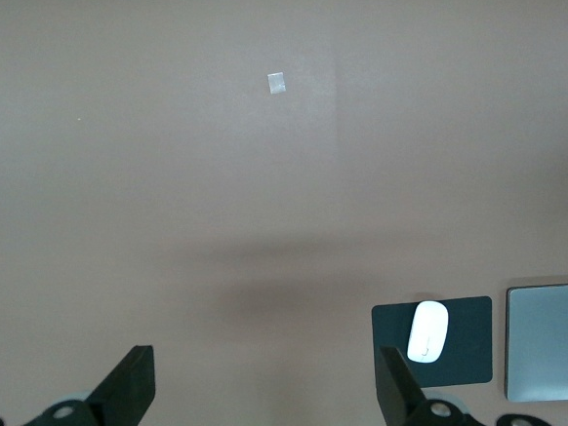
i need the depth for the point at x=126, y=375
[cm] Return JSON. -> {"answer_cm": 12.6}
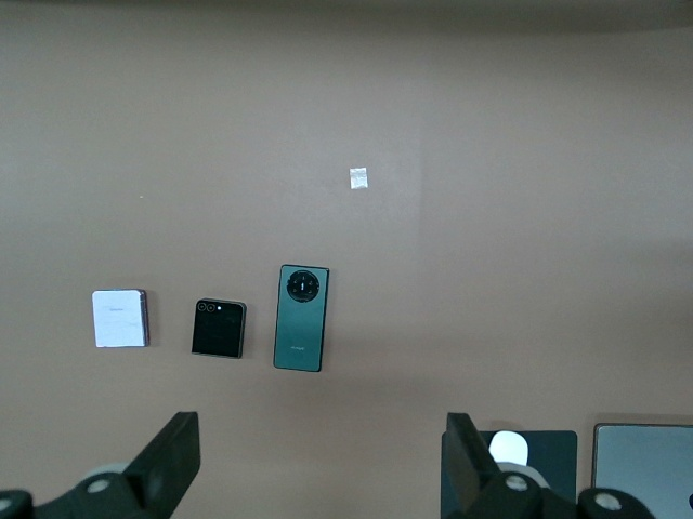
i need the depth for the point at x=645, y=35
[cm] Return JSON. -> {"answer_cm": 59.7}
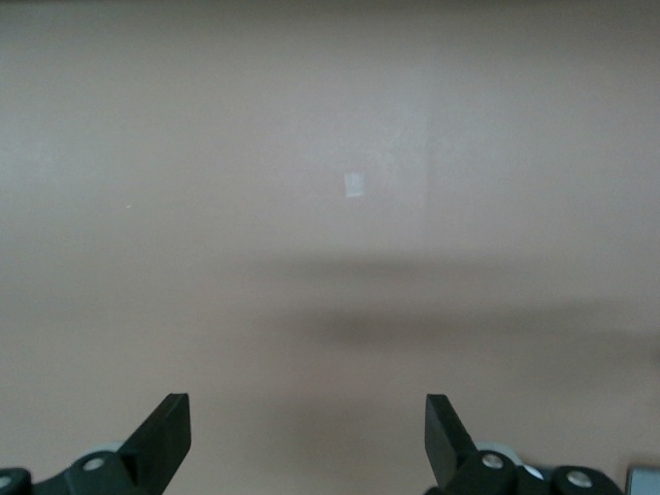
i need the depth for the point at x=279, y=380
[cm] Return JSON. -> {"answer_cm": 57.1}
